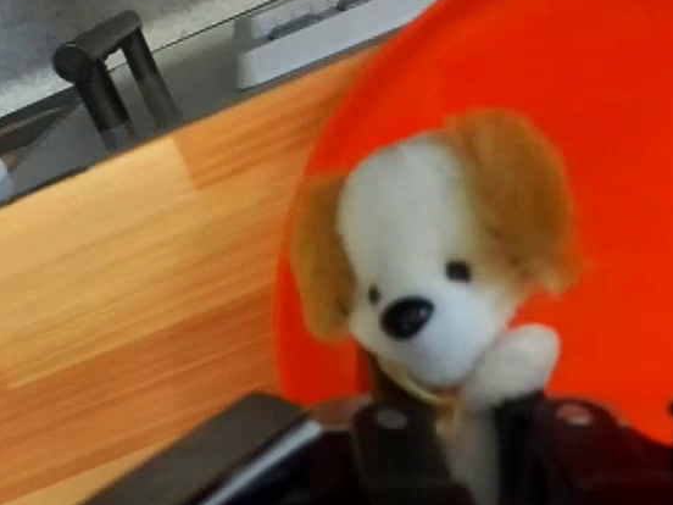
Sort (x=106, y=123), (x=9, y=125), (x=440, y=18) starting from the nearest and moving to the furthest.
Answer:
(x=440, y=18) → (x=106, y=123) → (x=9, y=125)

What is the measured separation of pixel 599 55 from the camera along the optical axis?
20.6 cm

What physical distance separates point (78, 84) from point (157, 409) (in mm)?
176

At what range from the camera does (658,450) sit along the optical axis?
12.9 centimetres

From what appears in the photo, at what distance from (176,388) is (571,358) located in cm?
10.4

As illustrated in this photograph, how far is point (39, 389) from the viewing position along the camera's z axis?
0.777 ft

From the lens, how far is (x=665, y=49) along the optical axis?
20.4 cm

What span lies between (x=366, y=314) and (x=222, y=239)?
0.085 meters

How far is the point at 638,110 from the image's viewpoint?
209mm

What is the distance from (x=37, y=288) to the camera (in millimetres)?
228

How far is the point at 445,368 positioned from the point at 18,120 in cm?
62.8

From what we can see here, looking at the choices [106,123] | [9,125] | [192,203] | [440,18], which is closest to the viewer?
[440,18]

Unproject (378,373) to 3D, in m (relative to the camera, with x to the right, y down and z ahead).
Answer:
(0.007, 0.020, 0.150)

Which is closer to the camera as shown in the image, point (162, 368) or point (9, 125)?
point (162, 368)

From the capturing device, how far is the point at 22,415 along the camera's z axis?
0.239m

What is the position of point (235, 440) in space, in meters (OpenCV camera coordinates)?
(-0.014, 0.025, 0.119)

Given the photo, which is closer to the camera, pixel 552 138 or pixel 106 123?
pixel 552 138

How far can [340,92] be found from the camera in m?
0.219

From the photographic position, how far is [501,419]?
14.1cm

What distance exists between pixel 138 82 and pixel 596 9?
367 millimetres

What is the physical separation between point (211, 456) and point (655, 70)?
0.143 meters

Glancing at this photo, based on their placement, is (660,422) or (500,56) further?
(660,422)

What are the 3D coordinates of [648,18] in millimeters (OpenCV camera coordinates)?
(68, -51, 202)
